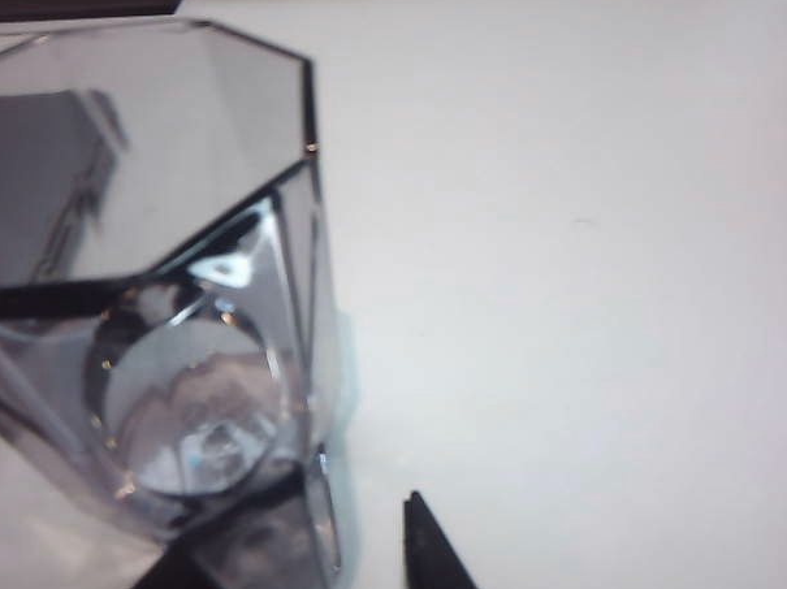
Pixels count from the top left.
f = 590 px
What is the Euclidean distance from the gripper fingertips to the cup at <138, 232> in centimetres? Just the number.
17.0
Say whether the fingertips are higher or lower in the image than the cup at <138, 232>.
lower
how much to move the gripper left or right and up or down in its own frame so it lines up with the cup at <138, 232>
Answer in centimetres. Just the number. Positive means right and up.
[-8.8, -2.2]
